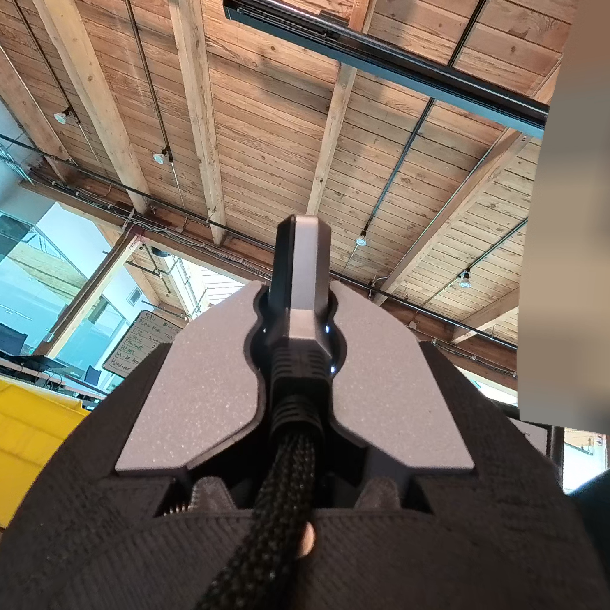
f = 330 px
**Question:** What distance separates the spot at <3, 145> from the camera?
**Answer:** About 409.2 cm.

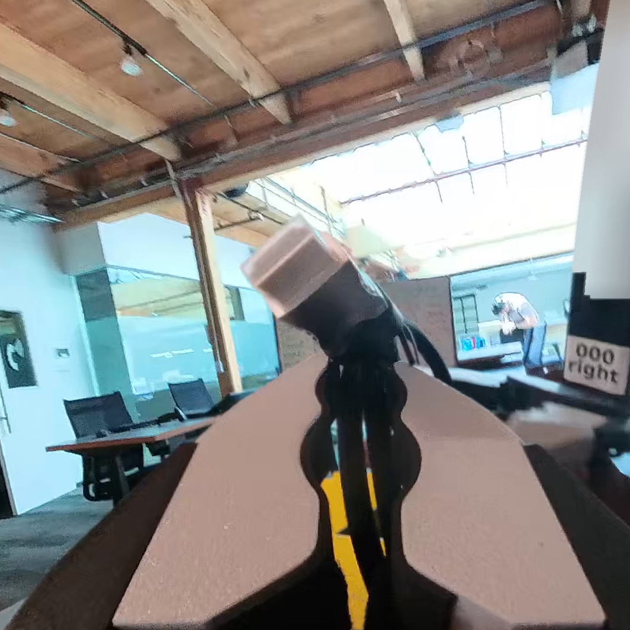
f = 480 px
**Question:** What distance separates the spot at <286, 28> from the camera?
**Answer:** About 406.4 cm.

